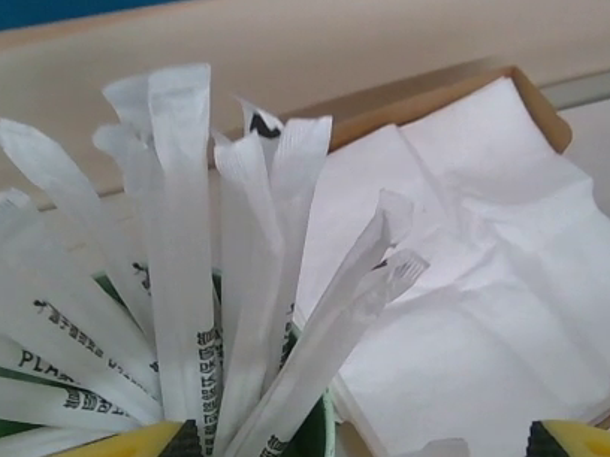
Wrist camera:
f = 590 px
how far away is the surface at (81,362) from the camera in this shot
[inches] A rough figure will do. 7 inches, roughly.
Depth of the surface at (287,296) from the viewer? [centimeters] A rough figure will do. 16 centimeters or so.
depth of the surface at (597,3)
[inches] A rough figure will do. Its depth is about 15 inches.
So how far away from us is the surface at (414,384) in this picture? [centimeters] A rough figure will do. The depth is 29 centimeters.
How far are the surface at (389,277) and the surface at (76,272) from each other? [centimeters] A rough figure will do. ~9 centimeters
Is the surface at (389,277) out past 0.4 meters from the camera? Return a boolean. False
